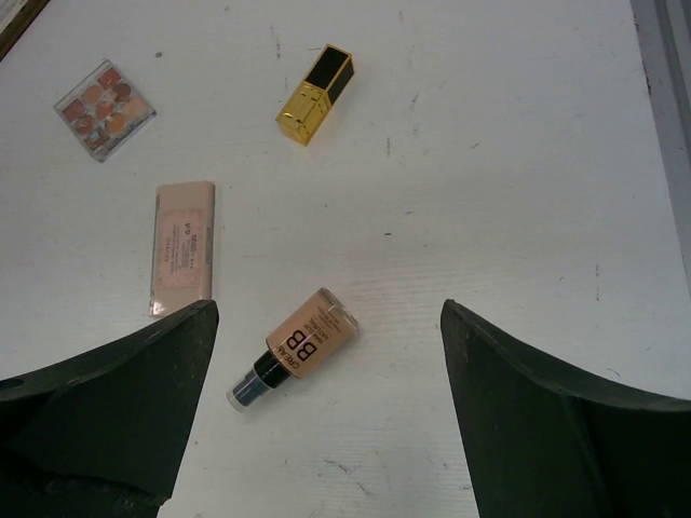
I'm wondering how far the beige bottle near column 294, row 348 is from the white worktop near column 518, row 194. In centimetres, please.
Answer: 18.8 cm
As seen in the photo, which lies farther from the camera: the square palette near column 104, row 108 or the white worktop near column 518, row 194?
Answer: The square palette
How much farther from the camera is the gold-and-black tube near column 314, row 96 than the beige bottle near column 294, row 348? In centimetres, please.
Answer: 5.1 cm
